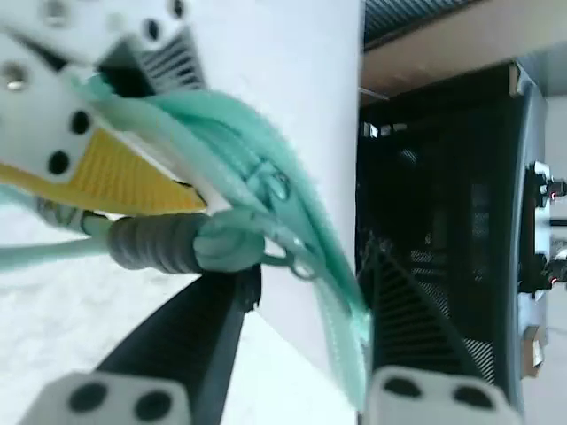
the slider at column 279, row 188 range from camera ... 115 mm
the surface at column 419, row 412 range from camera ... 72 mm
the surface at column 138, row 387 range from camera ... 76 mm
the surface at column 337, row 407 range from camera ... 500 mm
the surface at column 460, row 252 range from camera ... 558 mm
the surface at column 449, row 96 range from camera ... 1452 mm
